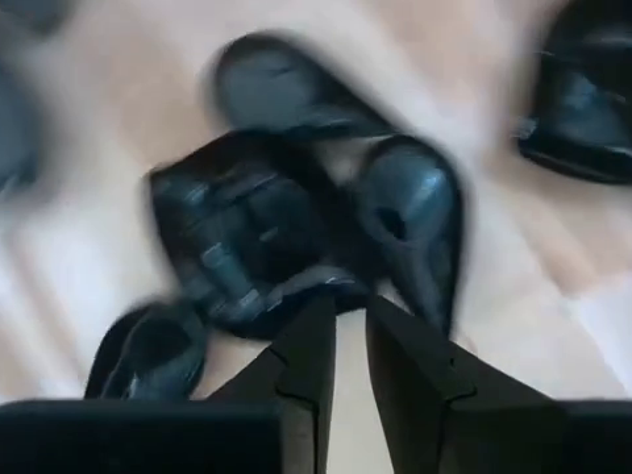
Say the depth of point 472,249. Use cm. Leave out the unit.
Answer: 19.2
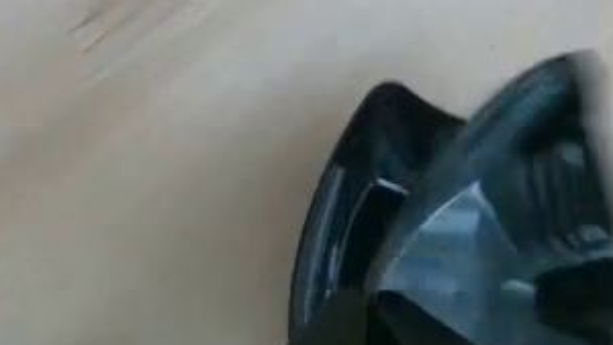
Say the depth of point 135,13. Use cm. Leave out the unit.
Answer: 30.5
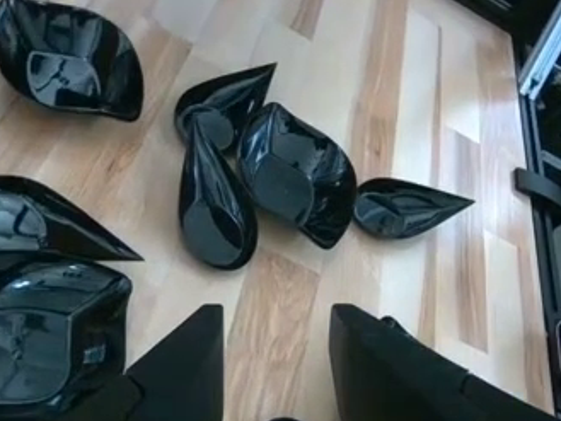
Say the depth of point 300,36. Use cm. Leave out the unit.
Answer: 48.3
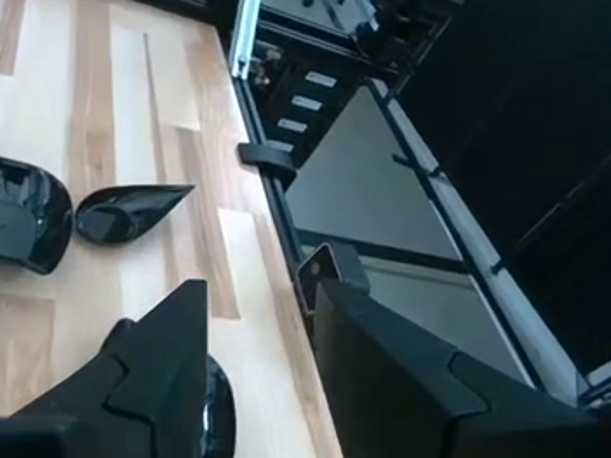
Say the depth of point 53,295. Use cm. Leave out the unit.
Answer: 33.4
